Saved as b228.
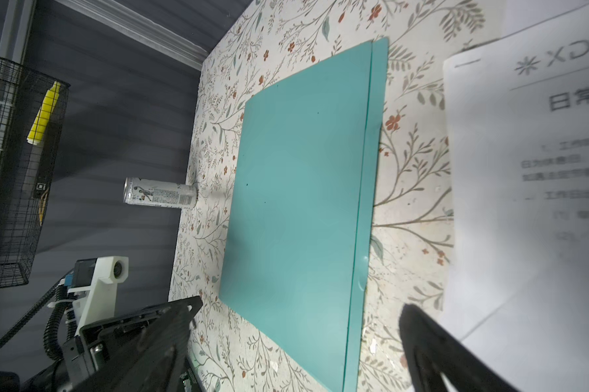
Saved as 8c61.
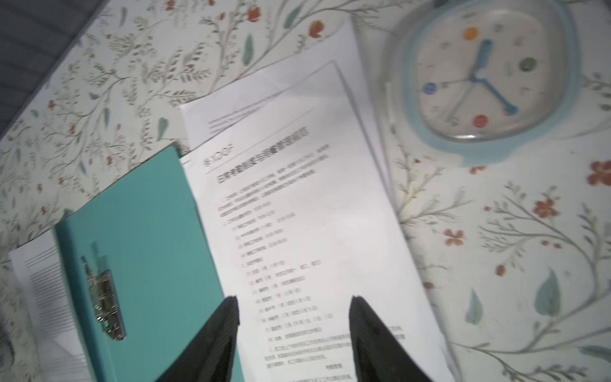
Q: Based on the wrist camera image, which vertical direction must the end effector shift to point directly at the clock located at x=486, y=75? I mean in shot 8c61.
up

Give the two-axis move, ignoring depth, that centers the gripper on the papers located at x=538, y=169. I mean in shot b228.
right: 0.133m and up: 0.043m

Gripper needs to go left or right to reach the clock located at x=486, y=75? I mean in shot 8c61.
right

